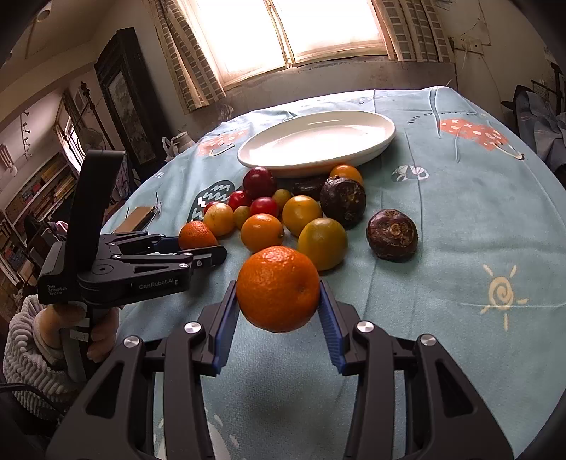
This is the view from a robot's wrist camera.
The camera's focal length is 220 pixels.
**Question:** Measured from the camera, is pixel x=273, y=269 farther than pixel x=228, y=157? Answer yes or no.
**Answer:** no

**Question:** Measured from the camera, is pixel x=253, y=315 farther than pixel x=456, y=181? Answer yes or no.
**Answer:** no

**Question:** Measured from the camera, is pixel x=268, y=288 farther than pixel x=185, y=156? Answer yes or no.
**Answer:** no

